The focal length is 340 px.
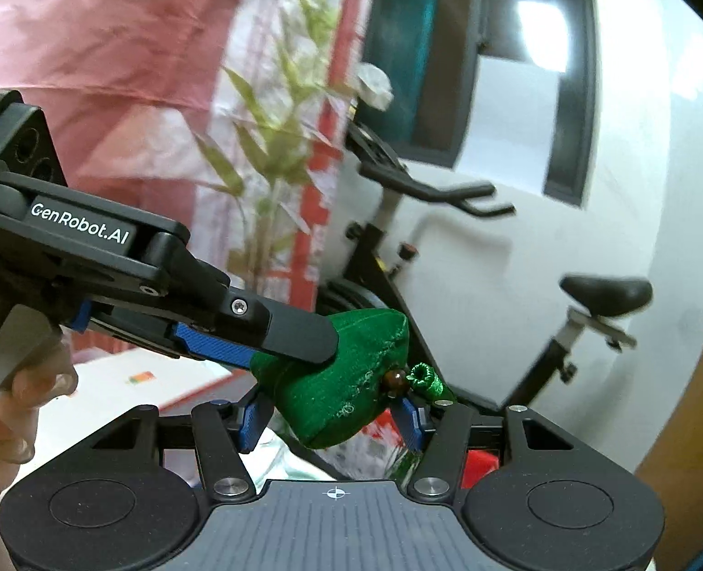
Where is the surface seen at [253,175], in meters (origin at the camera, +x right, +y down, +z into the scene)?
(-0.196, -0.226, 0.645)

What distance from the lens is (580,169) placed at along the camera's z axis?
95.5 cm

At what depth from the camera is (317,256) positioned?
0.91m

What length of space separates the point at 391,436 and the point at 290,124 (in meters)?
0.63

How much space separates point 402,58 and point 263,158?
3.691 feet

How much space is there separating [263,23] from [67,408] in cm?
76.0

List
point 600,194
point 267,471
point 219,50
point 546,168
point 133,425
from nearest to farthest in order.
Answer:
point 133,425 → point 267,471 → point 219,50 → point 600,194 → point 546,168

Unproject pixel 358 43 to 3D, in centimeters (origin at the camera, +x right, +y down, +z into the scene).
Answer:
(2.9, -64.1, 73.1)

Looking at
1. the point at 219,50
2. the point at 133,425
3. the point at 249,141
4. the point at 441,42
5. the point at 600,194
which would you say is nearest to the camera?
the point at 133,425

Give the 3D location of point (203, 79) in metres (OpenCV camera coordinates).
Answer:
(-0.247, -0.361, 0.467)

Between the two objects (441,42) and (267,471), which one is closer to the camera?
(267,471)

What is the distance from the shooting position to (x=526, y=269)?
98.4cm

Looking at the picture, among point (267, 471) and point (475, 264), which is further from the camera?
point (475, 264)

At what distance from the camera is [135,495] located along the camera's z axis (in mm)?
44

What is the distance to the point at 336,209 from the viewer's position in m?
1.27

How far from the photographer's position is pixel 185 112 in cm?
47.1

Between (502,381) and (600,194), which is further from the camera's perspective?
(502,381)

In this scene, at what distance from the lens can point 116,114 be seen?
14.62 inches

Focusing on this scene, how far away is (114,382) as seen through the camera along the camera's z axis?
44.2 centimetres

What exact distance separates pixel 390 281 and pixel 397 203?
0.22 m

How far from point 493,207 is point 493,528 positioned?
41.23 inches

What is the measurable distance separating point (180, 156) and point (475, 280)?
3.065 ft

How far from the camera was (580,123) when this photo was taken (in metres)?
0.92
